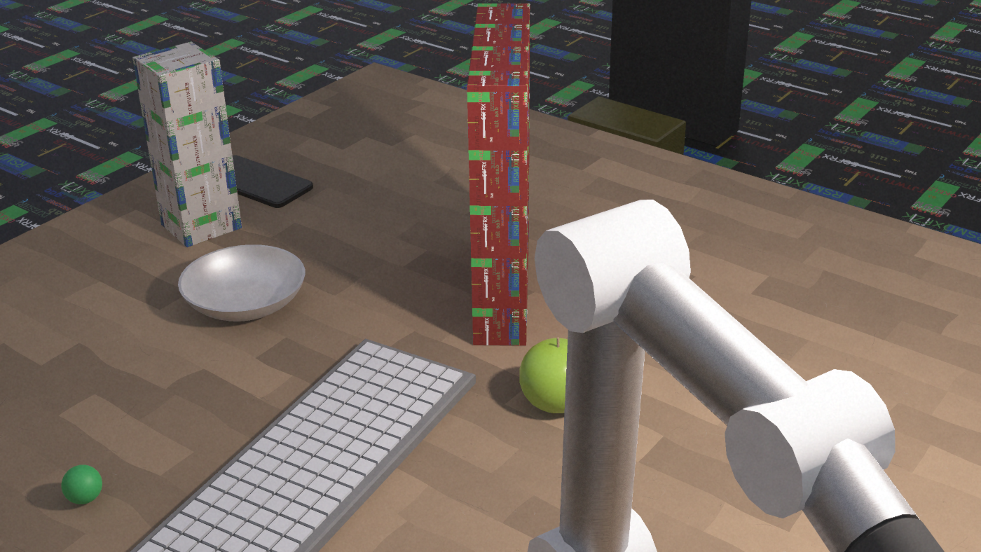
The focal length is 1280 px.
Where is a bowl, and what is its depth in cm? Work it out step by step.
Location: (242, 281)
Endpoints: (178, 283), (302, 283)
Size in pixels = 302 - 178 = 124 px
Actual size ≈ 13.1 cm
Distance from the camera = focal length × actual size / size in pixels = 1280 × 13.1 / 124 = 135.2 cm
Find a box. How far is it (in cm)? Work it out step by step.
Location: (499, 172)
Endpoints: (469, 174), (528, 174)
Size in pixels = 528 - 469 = 59 px
Actual size ≈ 5.6 cm
Distance from the camera = focal length × actual size / size in pixels = 1280 × 5.6 / 59 = 121.5 cm
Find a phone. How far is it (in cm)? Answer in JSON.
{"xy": [268, 183], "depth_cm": 160.5}
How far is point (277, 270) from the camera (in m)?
1.417
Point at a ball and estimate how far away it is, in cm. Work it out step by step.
Location: (81, 484)
Endpoints: (67, 498), (96, 470)
Size in pixels = √((96 - 67)² + (498 - 470)²) = 40 px
Actual size ≈ 3.3 cm
Distance from the camera = focal length × actual size / size in pixels = 1280 × 3.3 / 40 = 105.6 cm
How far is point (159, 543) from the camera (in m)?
1.058
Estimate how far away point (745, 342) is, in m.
0.712
